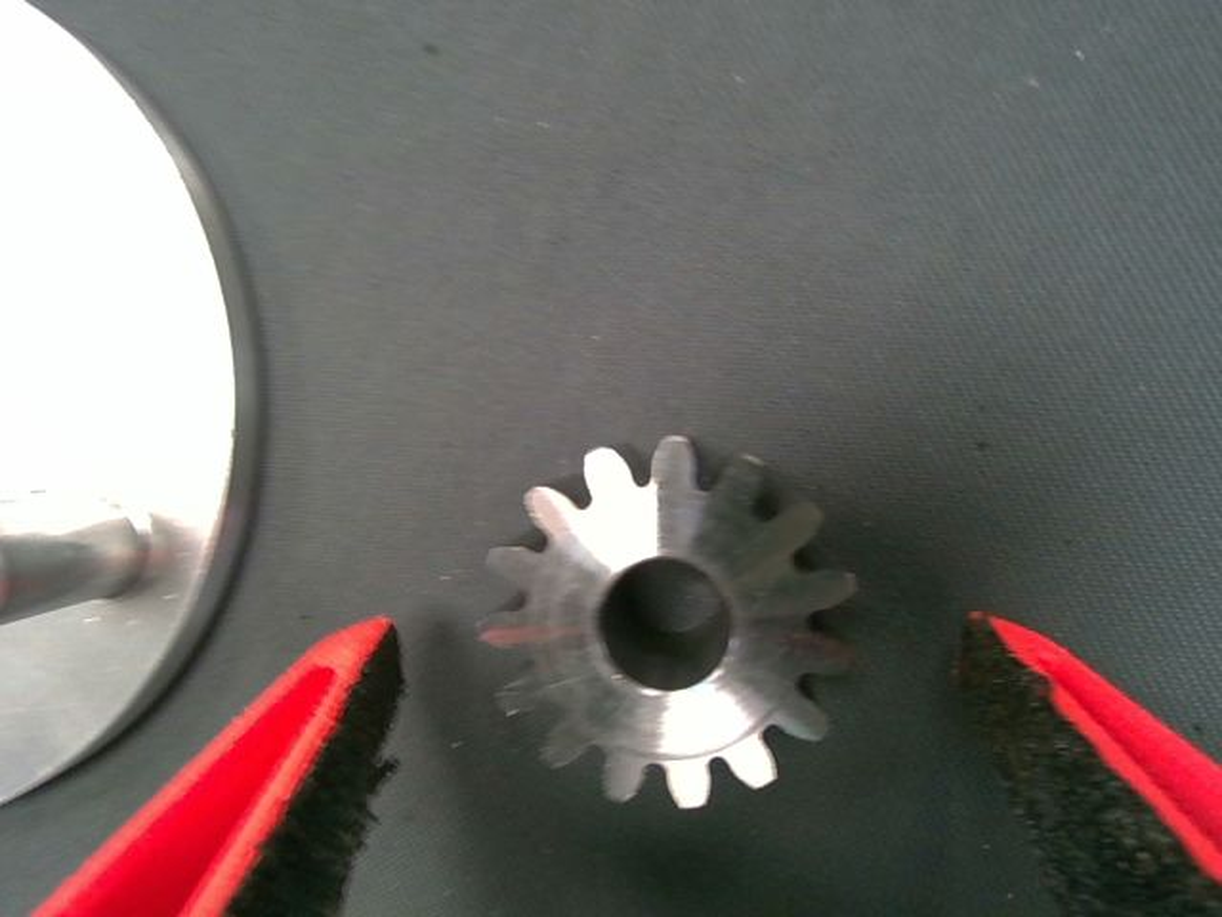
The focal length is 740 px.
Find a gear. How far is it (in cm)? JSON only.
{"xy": [659, 625], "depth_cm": 9.9}
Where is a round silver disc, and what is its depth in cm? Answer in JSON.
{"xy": [125, 358], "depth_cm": 10.5}
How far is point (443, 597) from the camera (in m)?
0.109
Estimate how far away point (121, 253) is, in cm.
10.4
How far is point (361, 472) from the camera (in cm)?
11.0
